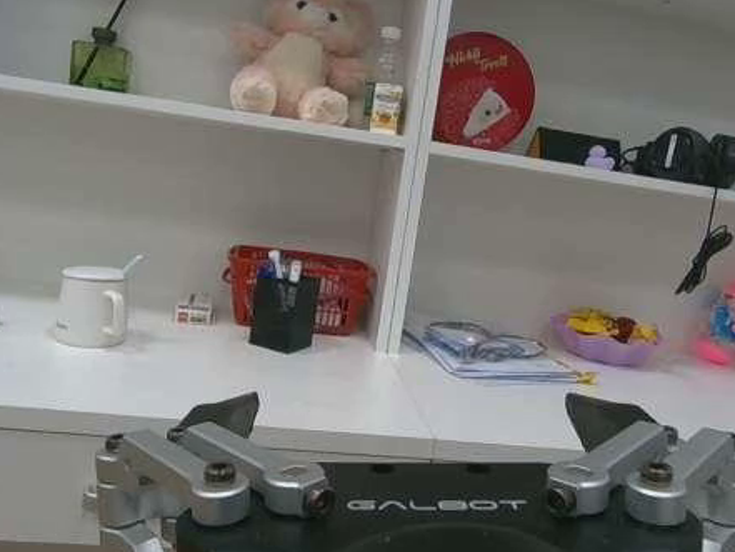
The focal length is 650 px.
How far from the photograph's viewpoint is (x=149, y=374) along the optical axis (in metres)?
0.816

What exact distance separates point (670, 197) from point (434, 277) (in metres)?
0.521

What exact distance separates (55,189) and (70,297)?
43.9 centimetres

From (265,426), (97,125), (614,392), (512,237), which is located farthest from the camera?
(512,237)

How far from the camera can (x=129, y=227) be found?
1208 mm

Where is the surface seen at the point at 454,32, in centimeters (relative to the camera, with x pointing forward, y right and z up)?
(122.1, 16.5, 46.3)

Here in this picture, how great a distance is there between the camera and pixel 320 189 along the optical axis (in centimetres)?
124.3

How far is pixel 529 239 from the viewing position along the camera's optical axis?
131.6 centimetres

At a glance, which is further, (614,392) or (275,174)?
(275,174)

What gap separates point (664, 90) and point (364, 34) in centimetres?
62.9

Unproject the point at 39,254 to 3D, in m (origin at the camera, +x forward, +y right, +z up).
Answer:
(1.195, -0.597, 0.040)

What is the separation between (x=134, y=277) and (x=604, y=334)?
34.38 inches

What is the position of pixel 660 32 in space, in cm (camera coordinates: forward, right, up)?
(127.1, 58.7, 48.7)

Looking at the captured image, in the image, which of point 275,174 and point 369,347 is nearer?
point 369,347

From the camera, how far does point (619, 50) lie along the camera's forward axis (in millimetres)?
1268

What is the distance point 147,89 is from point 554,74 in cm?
76.1

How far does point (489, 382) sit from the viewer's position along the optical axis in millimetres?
972

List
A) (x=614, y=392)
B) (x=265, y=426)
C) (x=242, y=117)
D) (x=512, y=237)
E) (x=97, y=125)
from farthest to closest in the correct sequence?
(x=512, y=237) > (x=97, y=125) > (x=614, y=392) > (x=242, y=117) > (x=265, y=426)

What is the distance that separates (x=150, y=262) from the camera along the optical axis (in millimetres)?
1222

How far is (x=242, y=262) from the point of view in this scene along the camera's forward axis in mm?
1061

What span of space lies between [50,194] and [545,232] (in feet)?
3.101

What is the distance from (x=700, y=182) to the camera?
3.643ft

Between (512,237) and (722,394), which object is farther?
(512,237)
